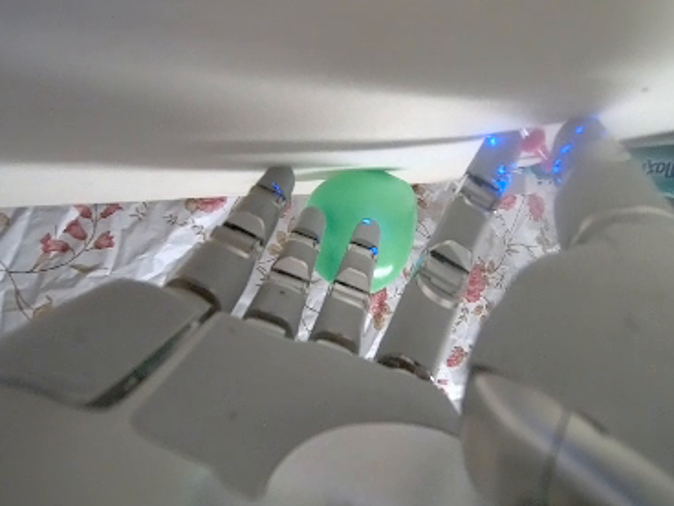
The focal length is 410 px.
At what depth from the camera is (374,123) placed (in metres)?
0.11

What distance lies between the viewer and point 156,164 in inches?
6.04

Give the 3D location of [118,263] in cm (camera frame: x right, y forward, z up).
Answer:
(-27.7, 54.2, -1.2)

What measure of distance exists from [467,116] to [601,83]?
3.3 cm

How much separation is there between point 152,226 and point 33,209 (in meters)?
0.12

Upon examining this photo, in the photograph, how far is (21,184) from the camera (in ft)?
0.59

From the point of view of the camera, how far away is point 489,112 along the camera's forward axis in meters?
0.11

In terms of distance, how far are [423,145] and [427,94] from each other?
0.269 feet

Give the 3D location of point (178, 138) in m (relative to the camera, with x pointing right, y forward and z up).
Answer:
(-0.042, 0.113, 0.029)

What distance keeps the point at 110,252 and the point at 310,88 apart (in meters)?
0.54

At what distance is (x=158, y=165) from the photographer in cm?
15.8

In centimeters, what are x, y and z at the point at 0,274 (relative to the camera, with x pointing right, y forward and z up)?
(-38.3, 49.6, -2.2)

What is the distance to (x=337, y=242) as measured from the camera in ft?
0.79

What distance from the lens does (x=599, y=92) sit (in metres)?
0.10

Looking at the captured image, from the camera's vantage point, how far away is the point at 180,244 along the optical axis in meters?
0.57

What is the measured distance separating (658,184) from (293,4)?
0.23 metres

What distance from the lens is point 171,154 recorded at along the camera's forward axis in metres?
0.14

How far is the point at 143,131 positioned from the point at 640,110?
147 millimetres
